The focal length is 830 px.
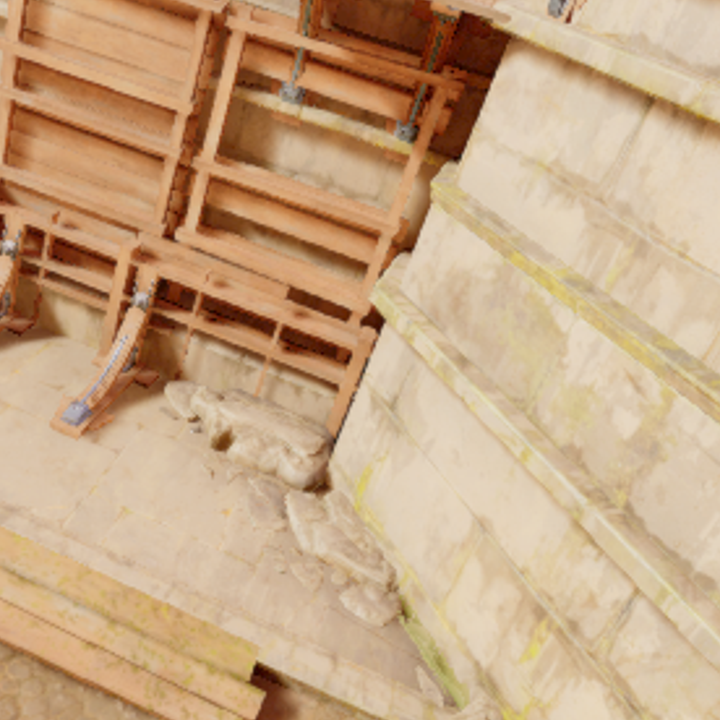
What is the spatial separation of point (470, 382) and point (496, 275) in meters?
0.73

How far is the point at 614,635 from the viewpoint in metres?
5.03

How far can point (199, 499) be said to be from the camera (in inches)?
268

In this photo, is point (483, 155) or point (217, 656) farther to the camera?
point (483, 155)

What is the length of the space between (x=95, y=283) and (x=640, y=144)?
4935 millimetres

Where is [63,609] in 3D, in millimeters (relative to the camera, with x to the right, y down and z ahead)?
(-2010, 1674, 5444)

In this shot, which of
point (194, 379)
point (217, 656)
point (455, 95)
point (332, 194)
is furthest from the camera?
point (194, 379)

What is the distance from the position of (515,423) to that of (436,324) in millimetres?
1123

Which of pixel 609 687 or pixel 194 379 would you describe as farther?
pixel 194 379

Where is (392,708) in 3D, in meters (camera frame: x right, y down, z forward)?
(0.17, 2.29, 5.74)

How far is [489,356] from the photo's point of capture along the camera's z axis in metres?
5.82

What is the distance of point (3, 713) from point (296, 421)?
3.61 m

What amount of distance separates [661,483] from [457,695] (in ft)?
7.42

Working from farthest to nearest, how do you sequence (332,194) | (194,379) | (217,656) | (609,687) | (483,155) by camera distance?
(194,379) → (332,194) → (483,155) → (217,656) → (609,687)

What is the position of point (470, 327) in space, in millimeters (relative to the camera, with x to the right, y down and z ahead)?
(716, -238, 5961)

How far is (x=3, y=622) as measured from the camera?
524 cm

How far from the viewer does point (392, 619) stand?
6.43m

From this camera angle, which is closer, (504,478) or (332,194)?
(504,478)

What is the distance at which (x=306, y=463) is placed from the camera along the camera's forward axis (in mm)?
7285

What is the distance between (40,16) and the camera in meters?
6.96

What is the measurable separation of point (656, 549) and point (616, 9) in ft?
9.96

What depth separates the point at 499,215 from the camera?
583 centimetres

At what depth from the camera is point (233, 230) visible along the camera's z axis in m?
7.74
